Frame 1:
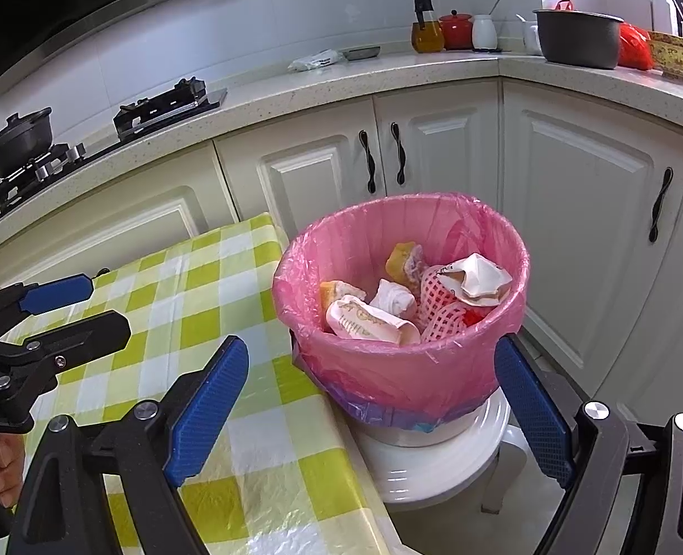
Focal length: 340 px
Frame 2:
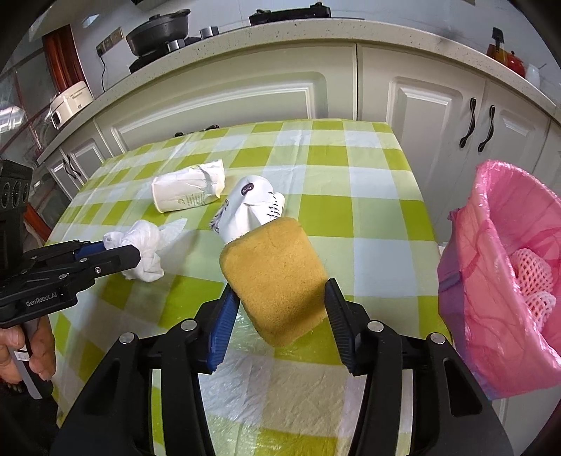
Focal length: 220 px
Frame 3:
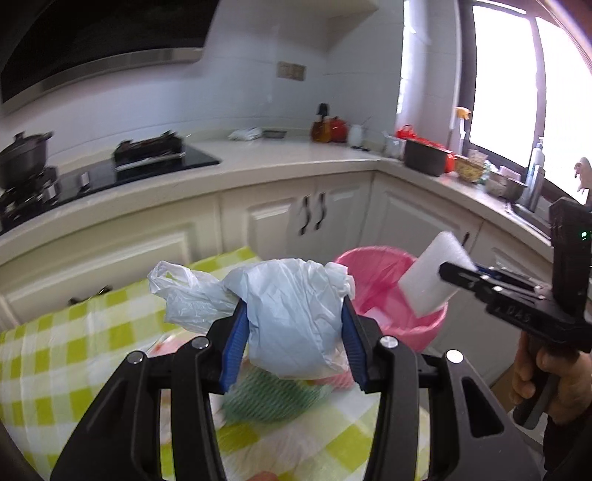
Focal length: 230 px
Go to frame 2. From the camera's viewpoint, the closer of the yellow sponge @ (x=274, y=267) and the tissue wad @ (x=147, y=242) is the yellow sponge.
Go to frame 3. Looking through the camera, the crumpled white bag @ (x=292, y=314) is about 11.1 cm away.
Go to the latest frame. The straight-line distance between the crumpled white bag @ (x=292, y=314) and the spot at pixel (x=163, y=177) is 42.6 cm.
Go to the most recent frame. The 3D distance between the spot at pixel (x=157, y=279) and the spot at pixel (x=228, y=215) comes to 41.2 cm.
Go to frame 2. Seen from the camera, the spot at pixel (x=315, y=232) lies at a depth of 20.8 cm.
